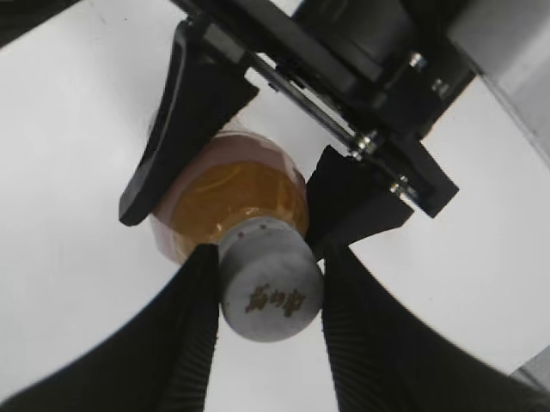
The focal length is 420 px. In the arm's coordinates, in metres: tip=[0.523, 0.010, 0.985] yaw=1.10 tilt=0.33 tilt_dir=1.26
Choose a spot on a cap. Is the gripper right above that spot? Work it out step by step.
Cap: at (271, 287)
Spot straight below the gripper: (273, 278)
Error right in the picture ≈ -0.004 m
Error up in the picture ≈ 0.005 m, after correcting for the viewing angle (in raw pixels, the point is below the landing spot)
Picture right, in the arm's axes = (cos(yaw), sin(yaw)) = (cos(1.10), sin(1.10)) = (0.454, 0.891)
Picture up, in the arm's axes = (-sin(yaw), cos(yaw)) = (-0.891, 0.454)
Move = error right · picture right + error up · picture up = -0.004 · (0.454, 0.891) + 0.005 · (-0.891, 0.454) = (-0.006, -0.001) m
Target = tip + move = (0.523, 0.010) + (-0.006, -0.001) = (0.517, 0.009) m
Distance to move = √((-0.006)² + (-0.001)²) = 0.006 m
Lined up (within 0.02 m)? 0.006 < 0.02, so yes
